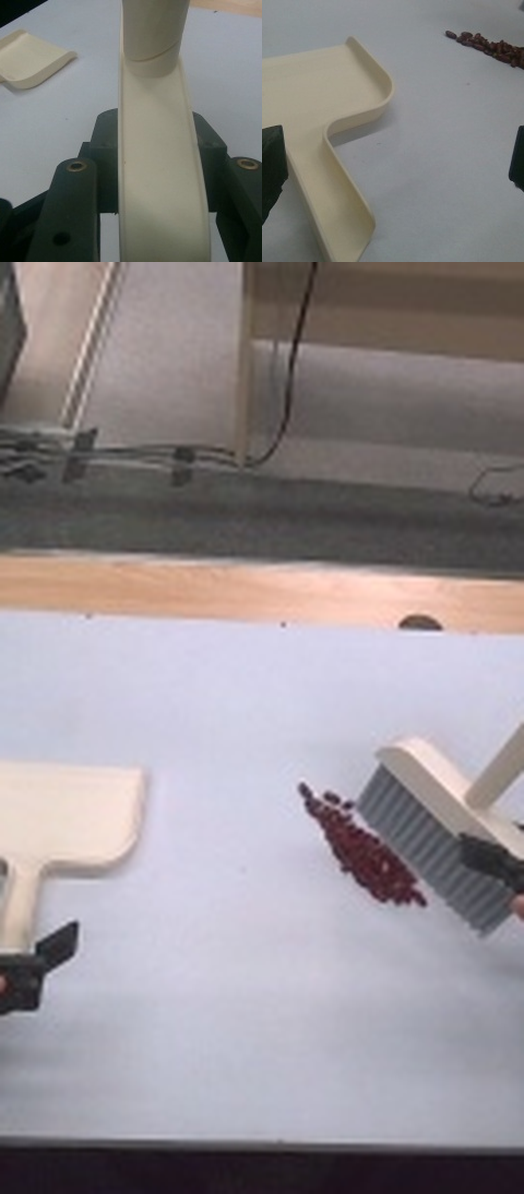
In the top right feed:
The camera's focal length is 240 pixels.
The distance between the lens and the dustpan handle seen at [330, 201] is fourteen centimetres.
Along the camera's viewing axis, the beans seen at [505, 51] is thirty centimetres out.
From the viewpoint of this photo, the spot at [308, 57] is twenty-two centimetres away.
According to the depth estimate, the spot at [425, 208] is fifteen centimetres from the camera.
